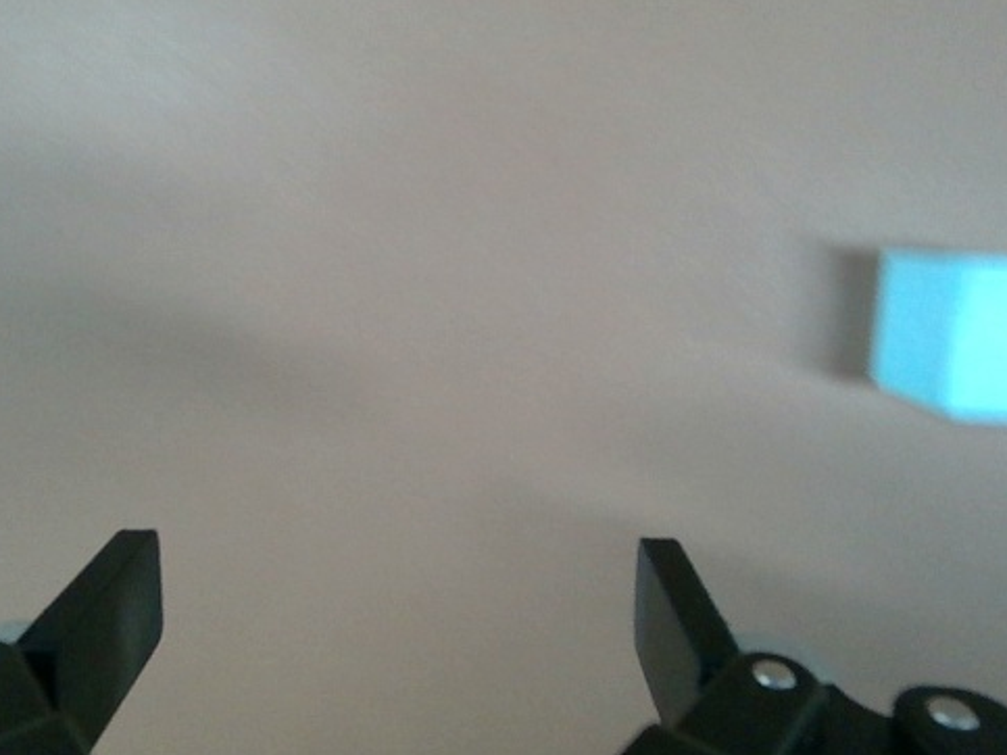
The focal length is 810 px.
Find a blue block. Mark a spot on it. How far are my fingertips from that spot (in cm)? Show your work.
Where the fingertips would meet: pixel (399, 577), depth ≈ 16.4 cm
Blue block: pixel (983, 336), depth ≈ 32.1 cm
Ahead = object depth - fingertip depth = 32.1 - 16.4 = 15.7 cm
Right of the fingertips ≈ 22.4 cm
Down from the fingertips ≈ -3.6 cm
Straight-line distance = sqrt(ahead^2 + right^2 + down^2) = sqrt(15.7^2 + 22.4^2 + (-3.6)^2) = 27.6 cm
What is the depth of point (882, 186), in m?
0.37
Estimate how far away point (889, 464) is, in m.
0.38
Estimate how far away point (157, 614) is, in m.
0.15
